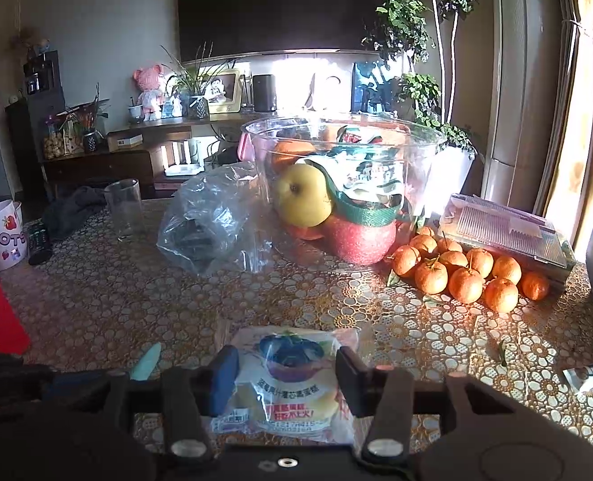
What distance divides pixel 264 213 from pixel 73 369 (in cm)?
26.9

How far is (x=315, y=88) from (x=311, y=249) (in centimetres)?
151.6

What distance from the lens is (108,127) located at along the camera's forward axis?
6.771 ft

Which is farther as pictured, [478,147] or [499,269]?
[478,147]

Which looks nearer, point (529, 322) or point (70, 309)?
point (529, 322)

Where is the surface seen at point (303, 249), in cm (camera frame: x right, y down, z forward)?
(0.8, 1.1, 40.2)

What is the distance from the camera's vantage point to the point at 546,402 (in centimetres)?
18.8

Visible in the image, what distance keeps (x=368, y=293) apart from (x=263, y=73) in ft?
5.559

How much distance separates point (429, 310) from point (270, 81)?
1.649m

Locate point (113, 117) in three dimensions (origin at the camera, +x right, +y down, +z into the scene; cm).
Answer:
(-128.9, -91.6, 201.6)

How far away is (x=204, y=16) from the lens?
1512 mm

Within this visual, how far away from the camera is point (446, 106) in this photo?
4.468ft

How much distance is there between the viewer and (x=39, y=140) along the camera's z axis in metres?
1.900

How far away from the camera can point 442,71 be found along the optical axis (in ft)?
4.137

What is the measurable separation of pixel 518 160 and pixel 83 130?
256.7cm

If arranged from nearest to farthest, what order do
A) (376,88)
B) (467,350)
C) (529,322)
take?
(467,350) → (529,322) → (376,88)

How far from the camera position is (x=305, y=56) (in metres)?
1.594

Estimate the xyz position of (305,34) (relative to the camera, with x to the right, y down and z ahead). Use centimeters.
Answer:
(5.0, -106.2, 147.2)

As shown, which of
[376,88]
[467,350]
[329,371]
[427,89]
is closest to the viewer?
[329,371]

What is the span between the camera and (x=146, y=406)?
0.077m

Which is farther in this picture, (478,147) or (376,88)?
(376,88)

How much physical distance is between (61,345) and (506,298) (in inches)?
17.17

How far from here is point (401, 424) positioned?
62 millimetres
